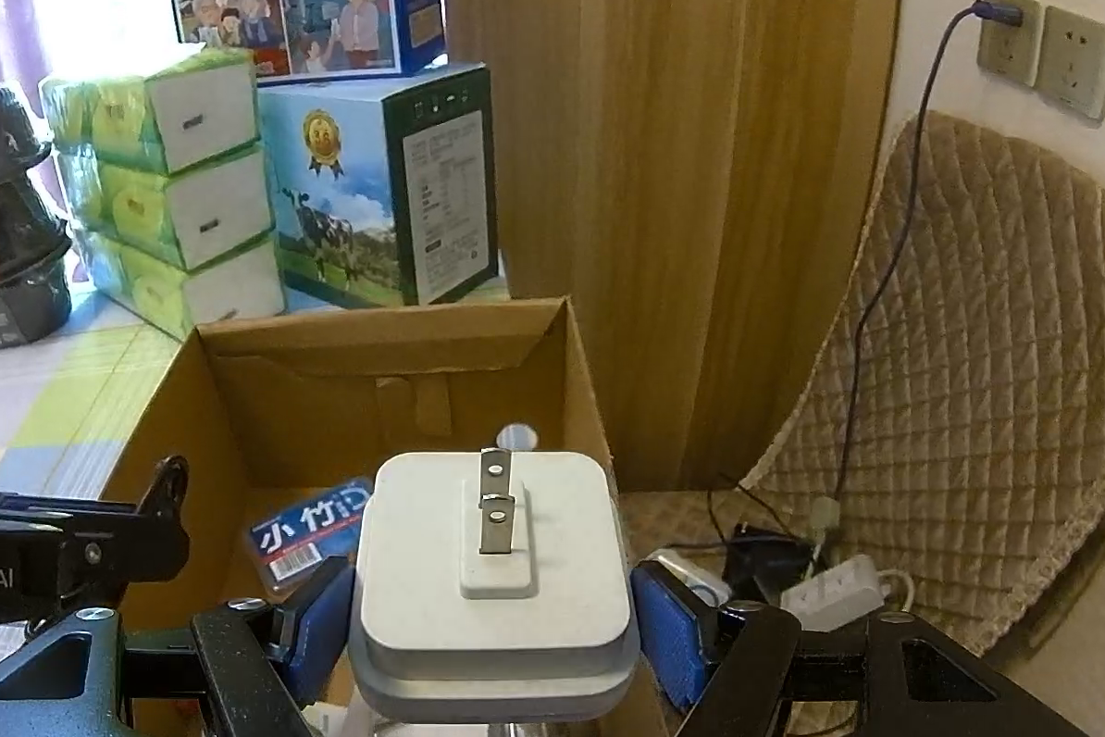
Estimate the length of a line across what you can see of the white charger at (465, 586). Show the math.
Physical size ≈ 5.1 cm
Edge pixels: (356, 586), (627, 586)
Apparent size = 627 - 356 = 271 px
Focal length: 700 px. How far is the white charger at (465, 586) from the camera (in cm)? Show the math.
Distance from the camera = focal length * physical size / apparent size = 700 * 5.1 / 271 = 13.2 cm
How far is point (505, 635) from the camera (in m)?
0.118
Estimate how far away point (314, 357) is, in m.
0.377
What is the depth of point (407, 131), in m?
0.489
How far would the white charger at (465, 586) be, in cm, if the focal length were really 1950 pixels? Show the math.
Distance from the camera = focal length * physical size / apparent size = 1950 * 5.1 / 271 = 36.7 cm
